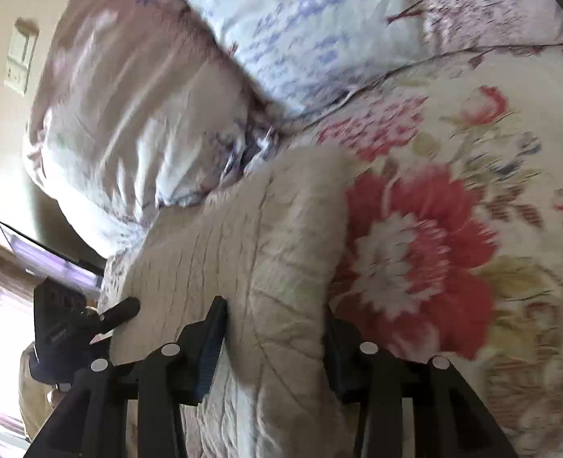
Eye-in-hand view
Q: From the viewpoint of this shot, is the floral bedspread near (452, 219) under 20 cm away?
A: yes
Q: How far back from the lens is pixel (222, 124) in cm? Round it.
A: 22
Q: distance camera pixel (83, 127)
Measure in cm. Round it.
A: 20
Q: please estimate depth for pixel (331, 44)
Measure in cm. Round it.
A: 15
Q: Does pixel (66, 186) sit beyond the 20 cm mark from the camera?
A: yes
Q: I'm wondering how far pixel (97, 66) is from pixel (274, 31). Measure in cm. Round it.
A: 19
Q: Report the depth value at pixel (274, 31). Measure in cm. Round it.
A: 15
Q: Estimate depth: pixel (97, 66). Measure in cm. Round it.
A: 16
